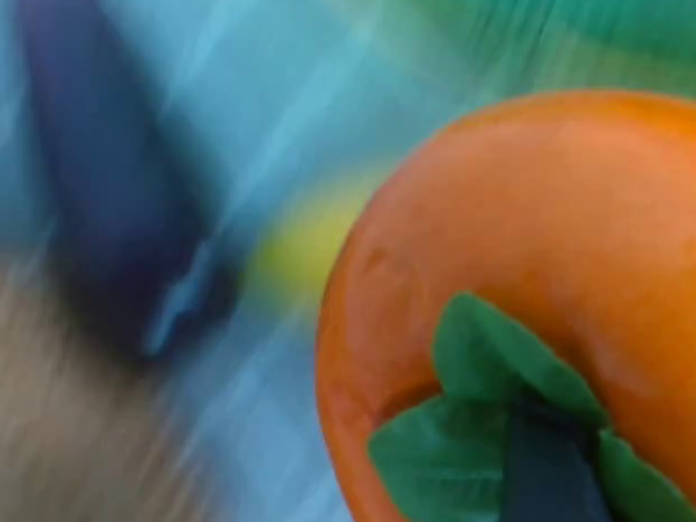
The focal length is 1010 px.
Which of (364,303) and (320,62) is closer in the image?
(364,303)

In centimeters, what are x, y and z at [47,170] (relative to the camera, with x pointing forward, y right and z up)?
(28.4, -8.4, 2.5)

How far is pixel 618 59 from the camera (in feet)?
0.810

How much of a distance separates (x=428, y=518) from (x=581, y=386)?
2.6 centimetres

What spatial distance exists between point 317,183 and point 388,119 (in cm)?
2.8

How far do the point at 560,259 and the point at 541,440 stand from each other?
1.9 centimetres

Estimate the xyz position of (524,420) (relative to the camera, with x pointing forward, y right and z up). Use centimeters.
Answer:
(10.8, 1.9, -1.7)

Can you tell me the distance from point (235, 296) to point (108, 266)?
39mm

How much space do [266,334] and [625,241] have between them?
0.201m

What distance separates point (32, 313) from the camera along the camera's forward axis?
0.297 metres

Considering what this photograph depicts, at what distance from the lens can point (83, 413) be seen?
0.945 ft

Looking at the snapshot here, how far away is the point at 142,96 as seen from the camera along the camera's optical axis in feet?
0.974

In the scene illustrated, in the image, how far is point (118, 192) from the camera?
0.920 ft

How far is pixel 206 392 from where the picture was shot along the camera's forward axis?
0.294 meters

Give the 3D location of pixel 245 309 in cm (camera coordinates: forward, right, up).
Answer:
(29.2, -3.0, -1.4)

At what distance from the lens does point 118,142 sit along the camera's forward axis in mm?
288

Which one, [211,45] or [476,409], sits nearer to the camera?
[476,409]

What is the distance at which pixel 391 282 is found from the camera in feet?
0.385

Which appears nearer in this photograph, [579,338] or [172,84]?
[579,338]

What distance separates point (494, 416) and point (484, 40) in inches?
6.43

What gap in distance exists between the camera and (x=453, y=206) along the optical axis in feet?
0.363
